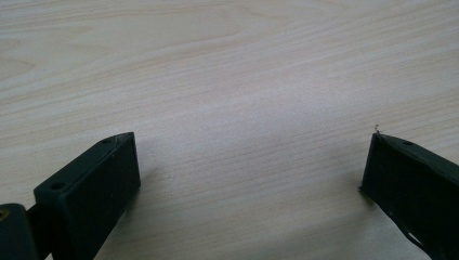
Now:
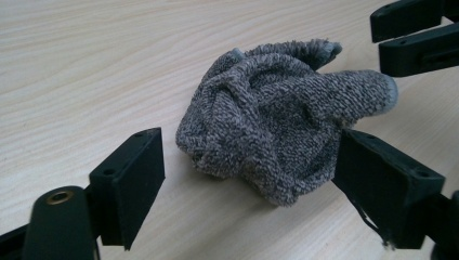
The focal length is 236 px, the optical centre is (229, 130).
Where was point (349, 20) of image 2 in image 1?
out of view
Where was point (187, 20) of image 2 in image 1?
out of view
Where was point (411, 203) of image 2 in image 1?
on the gripper
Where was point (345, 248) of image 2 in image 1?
out of view
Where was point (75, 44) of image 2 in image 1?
out of view
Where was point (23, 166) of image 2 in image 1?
out of view
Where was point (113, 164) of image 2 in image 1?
on the gripper
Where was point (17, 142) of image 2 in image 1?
out of view
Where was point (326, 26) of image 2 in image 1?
out of view
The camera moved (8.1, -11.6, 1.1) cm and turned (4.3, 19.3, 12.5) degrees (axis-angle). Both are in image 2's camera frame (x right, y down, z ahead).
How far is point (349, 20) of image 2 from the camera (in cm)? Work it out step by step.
In image 1: out of view, so can't triangulate
Depth by eye ≈ 33.5 cm
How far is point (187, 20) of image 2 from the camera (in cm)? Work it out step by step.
In image 1: out of view, so can't triangulate
Depth by eye ≈ 27.1 cm
